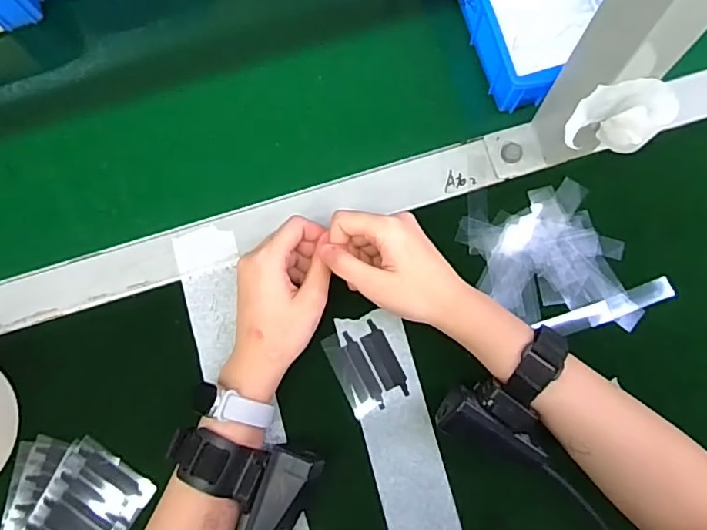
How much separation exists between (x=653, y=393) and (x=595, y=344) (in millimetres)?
56

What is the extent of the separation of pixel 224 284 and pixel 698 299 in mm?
374

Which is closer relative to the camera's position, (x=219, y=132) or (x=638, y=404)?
(x=638, y=404)

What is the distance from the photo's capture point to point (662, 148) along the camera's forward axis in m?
0.443

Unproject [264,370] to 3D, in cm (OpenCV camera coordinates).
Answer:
(-6.2, 7.3, 37.2)

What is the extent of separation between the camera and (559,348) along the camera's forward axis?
1.184ft

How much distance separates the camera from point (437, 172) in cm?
44.2

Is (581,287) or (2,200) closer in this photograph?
(581,287)

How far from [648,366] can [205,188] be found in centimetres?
38.6

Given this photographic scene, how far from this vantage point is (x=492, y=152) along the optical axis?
0.441 meters

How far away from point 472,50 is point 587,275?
0.210m

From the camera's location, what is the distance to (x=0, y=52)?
0.504 m

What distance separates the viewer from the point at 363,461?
40.2 cm

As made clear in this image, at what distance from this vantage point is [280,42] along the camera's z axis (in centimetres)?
46.1

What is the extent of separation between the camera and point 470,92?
0.457m

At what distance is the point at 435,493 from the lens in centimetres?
39.5

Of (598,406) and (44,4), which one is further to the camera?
(44,4)

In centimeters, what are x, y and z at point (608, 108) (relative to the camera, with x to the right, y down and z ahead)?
(16.8, -10.4, 35.5)

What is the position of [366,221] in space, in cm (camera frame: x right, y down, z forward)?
(0.9, -3.1, 37.6)

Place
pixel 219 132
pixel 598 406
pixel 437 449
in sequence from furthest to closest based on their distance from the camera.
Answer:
pixel 219 132 → pixel 437 449 → pixel 598 406

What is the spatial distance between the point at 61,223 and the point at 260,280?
0.207m

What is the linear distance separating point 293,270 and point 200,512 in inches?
7.07

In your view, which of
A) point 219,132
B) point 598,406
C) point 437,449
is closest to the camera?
point 598,406
